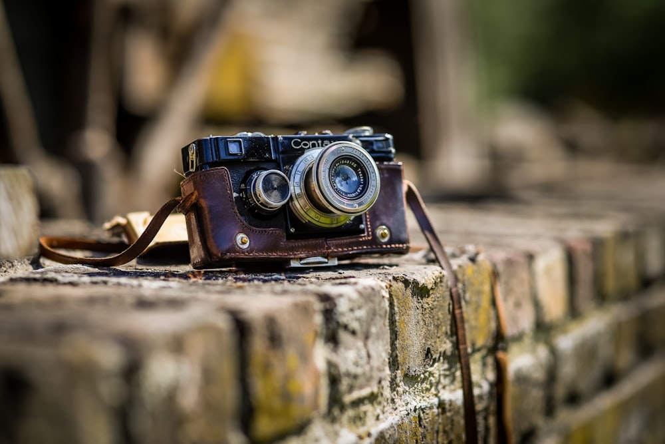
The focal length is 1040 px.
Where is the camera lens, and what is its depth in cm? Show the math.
Position in the image: (334, 184)
Edges: (291, 207), (374, 162)
Size in pixels = sqrt((374 - 291)^2 + (207 - 162)^2) = 94 px
Real size ≈ 5.8 cm
Depth = focal length * real size / size in pixels = 1040 * 5.8 / 94 = 64.2 cm
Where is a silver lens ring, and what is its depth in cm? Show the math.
Position in the image: (304, 200)
Edges: (297, 159), (322, 227)
Size in pixels = sqrt((322 - 297)^2 + (227 - 159)^2) = 72 px
Real size ≈ 4.5 cm
Depth = focal length * real size / size in pixels = 1040 * 4.5 / 72 = 65.0 cm
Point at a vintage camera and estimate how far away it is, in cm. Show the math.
Position in the image: (292, 198)
Edges: (187, 198), (402, 194)
Size in pixels = sqrt((402 - 187)^2 + (198 - 194)^2) = 215 px
Real size ≈ 13.3 cm
Depth = focal length * real size / size in pixels = 1040 * 13.3 / 215 = 64.3 cm
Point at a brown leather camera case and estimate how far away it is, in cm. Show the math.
Position in the image: (274, 242)
Edges: (188, 226), (405, 224)
Size in pixels = sqrt((405 - 188)^2 + (226 - 224)^2) = 217 px
Real size ≈ 13.2 cm
Depth = focal length * real size / size in pixels = 1040 * 13.2 / 217 = 63.3 cm
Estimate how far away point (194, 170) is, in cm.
63.9
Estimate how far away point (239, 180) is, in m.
0.637
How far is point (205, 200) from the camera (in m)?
0.624
